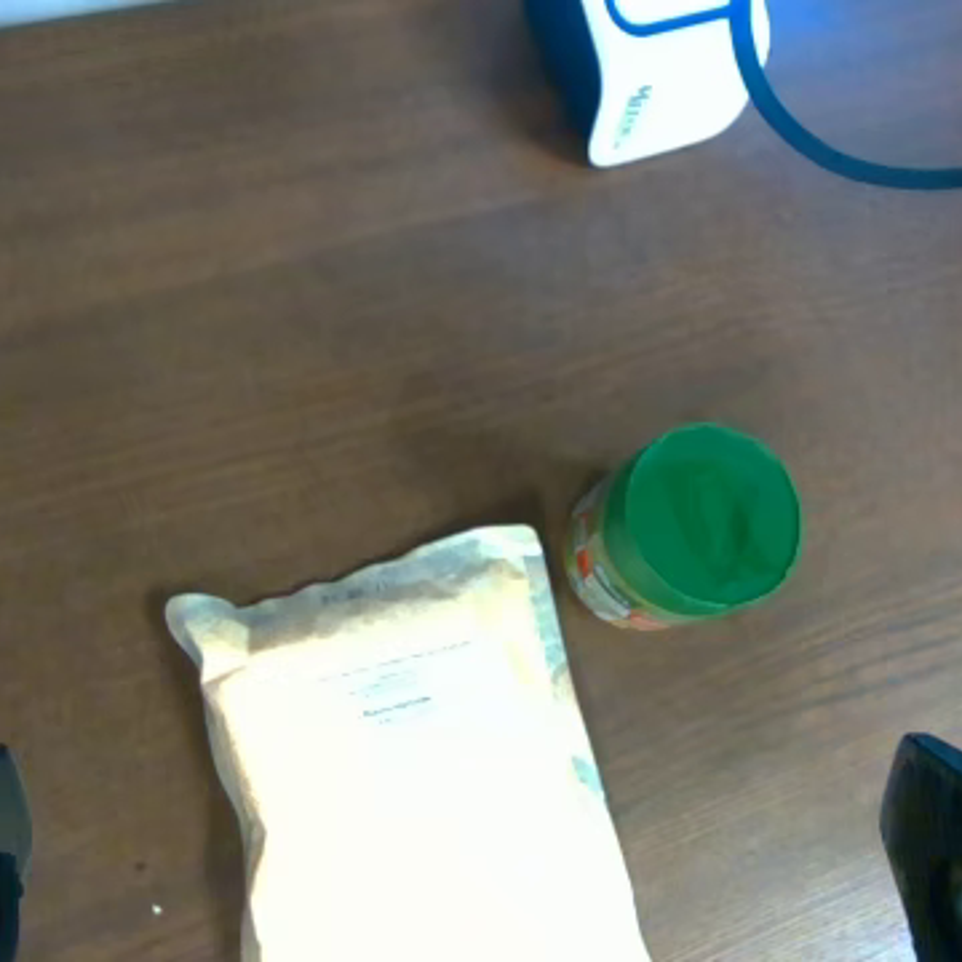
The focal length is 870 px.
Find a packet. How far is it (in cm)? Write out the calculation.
Position in the image: (396, 722)
Edge pixels: (240, 817), (586, 738)
Size in the image = √((586 - 240)² + (817 - 738)²) = 355 px
Real size ≈ 13.4 cm
Depth = focal length × real size / size in the image = 870 × 13.4 / 355 = 32.8 cm
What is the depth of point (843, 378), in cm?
42.0
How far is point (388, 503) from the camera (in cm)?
36.9
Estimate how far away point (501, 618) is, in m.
0.345
